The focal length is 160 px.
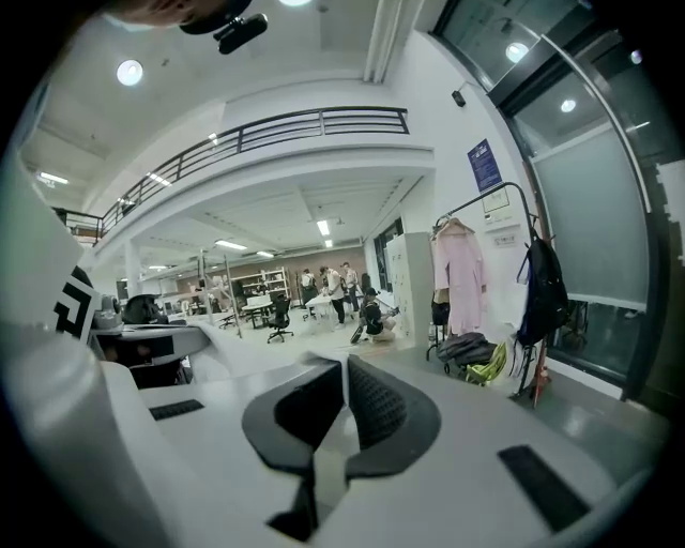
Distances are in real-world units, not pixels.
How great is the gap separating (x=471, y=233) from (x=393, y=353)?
6.083 feet

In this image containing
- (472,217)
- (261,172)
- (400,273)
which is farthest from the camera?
(400,273)

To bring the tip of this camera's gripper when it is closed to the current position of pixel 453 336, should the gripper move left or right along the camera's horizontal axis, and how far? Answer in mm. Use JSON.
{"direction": "right", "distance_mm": 1033}

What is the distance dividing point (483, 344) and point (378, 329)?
76.65 inches

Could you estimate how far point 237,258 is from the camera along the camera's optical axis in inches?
193.97

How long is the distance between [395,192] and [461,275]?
2578 millimetres

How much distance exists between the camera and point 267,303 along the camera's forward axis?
4.684 metres

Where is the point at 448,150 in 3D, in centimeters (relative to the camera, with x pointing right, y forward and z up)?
(125.7, 150.3, 156.2)

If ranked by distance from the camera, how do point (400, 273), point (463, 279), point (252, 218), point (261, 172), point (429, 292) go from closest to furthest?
point (463, 279), point (261, 172), point (429, 292), point (400, 273), point (252, 218)

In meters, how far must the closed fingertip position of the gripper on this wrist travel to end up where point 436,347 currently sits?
2.044

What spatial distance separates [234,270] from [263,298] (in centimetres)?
144.4

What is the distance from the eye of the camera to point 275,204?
113.16 inches

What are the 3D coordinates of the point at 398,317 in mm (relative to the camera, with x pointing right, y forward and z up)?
(1032, 3109, -807)

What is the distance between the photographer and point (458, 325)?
4.295ft

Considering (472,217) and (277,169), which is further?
(277,169)

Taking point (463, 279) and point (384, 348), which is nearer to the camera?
point (463, 279)

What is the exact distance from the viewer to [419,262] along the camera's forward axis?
94.68 inches

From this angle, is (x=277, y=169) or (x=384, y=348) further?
(x=384, y=348)

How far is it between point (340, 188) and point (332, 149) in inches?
43.21

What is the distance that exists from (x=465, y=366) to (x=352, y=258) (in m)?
4.328

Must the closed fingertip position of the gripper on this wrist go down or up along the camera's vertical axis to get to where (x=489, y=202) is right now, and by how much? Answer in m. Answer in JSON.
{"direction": "up", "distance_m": 0.773}

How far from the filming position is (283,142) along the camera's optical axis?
163.6cm

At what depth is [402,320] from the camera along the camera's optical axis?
2903 mm

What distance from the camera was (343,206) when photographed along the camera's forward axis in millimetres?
3661

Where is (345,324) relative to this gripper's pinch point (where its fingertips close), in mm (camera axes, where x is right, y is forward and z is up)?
(-39, 4002, -1190)

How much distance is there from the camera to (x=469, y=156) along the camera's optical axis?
4.094 feet

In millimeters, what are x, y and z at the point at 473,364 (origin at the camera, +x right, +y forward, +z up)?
(1041, 1038, -720)
